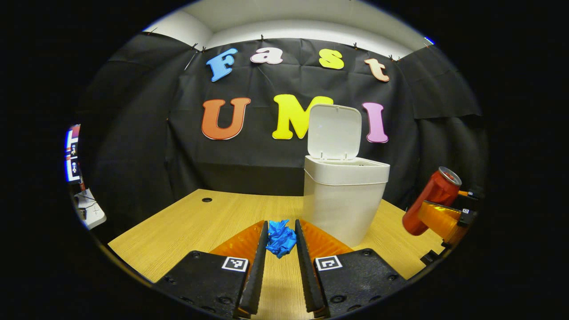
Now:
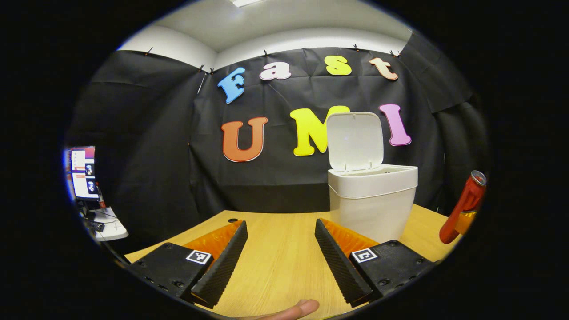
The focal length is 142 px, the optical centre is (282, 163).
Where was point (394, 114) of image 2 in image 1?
[376, 113]
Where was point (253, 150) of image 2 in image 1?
[232, 129]
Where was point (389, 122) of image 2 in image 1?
[370, 119]
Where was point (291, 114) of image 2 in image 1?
[275, 99]
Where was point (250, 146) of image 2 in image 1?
[229, 125]
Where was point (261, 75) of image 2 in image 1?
[252, 58]
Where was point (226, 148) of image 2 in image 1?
[205, 125]
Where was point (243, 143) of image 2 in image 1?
[223, 121]
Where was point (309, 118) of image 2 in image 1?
[292, 104]
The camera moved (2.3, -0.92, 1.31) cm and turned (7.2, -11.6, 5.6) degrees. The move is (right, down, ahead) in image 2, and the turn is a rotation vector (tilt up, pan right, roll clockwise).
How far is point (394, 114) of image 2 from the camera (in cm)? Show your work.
Match in image 1: (376, 113)
Lens distortion: too large to triangulate
Depth ≈ 58.8 cm
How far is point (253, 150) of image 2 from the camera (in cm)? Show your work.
Match in image 1: (232, 129)
Lens distortion: too large to triangulate
Depth ≈ 75.3 cm
